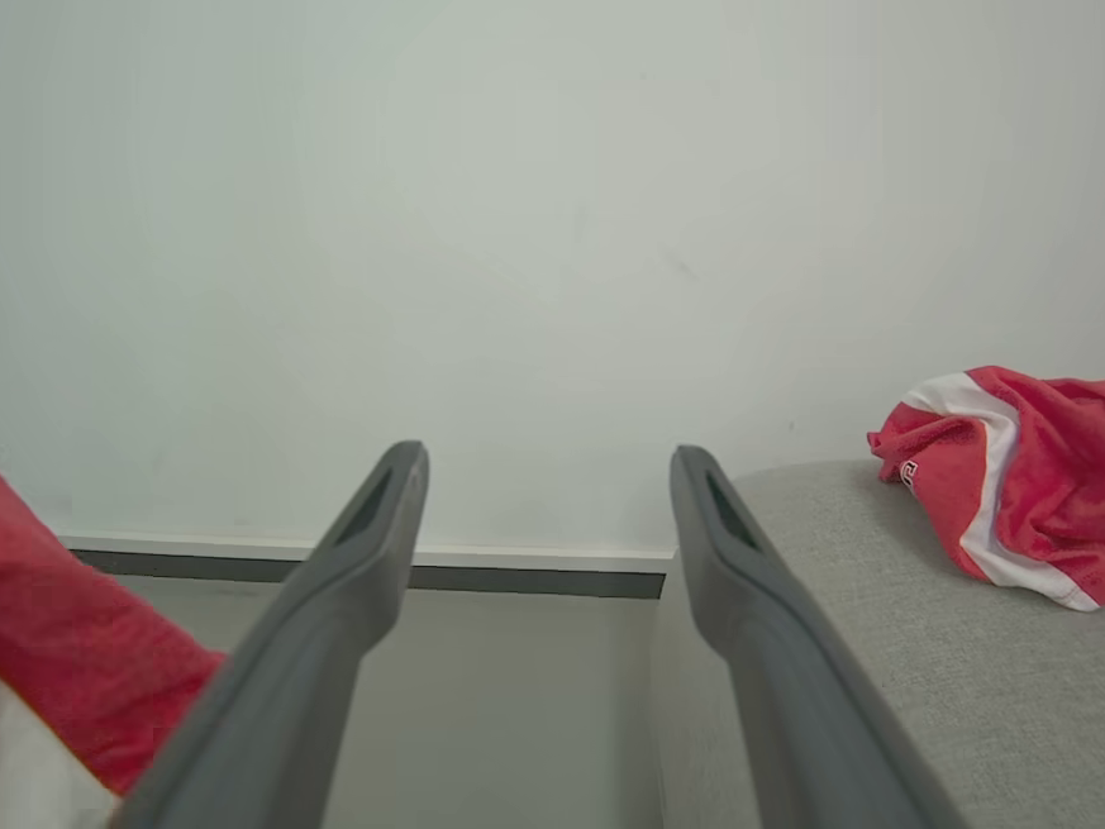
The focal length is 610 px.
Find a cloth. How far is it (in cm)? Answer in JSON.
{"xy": [1084, 482], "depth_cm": 29.9}
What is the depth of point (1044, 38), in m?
0.524
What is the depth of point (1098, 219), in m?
0.584
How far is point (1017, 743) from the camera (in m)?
0.235
